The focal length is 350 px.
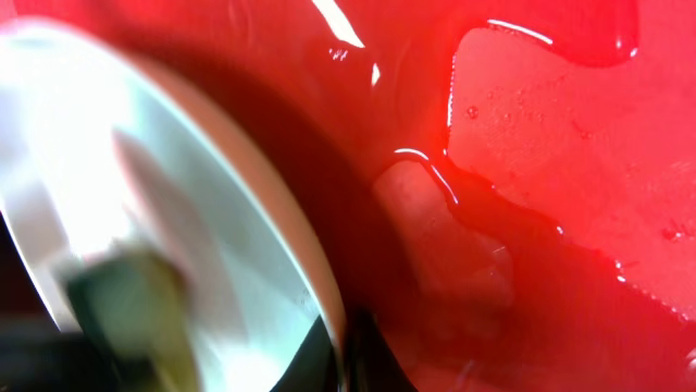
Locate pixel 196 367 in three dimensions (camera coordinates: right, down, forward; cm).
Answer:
(-5.8, 6.8, 13.7)

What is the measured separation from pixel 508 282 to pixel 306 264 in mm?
47

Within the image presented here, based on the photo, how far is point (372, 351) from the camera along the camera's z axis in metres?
0.07

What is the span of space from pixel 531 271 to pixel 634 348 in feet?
0.07

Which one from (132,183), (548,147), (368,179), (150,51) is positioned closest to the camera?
(548,147)

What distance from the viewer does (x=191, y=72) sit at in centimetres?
9.7

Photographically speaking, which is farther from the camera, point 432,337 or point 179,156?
point 179,156

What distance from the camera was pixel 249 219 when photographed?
0.10 m

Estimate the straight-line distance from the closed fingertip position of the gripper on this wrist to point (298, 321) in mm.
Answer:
18

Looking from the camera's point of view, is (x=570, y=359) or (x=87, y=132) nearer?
(x=570, y=359)

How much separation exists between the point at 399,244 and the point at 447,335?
0.03 m

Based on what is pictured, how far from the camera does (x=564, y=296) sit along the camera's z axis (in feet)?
0.22

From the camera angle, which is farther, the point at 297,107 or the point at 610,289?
the point at 297,107

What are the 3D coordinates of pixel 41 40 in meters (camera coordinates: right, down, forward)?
(-0.102, -0.052, 0.117)

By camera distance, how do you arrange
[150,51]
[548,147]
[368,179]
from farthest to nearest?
[150,51]
[368,179]
[548,147]

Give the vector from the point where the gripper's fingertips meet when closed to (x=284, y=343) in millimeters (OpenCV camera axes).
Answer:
(-19, 13, 19)

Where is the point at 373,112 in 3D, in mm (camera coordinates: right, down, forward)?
(6, -17, 74)

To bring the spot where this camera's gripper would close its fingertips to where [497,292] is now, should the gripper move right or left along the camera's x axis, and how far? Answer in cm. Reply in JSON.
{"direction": "right", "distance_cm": 3.2}

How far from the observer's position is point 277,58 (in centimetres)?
8.1

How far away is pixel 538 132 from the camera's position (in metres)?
0.06

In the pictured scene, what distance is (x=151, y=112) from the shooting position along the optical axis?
4.15 inches

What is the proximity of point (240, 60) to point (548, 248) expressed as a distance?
8.0 centimetres

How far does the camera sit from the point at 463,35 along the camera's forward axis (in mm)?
60

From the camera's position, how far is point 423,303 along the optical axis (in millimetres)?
84

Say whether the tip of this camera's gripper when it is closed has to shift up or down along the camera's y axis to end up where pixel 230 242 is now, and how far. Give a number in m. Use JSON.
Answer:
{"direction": "up", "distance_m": 0.020}

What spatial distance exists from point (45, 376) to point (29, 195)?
90mm

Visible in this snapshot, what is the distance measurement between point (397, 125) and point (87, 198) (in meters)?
0.14
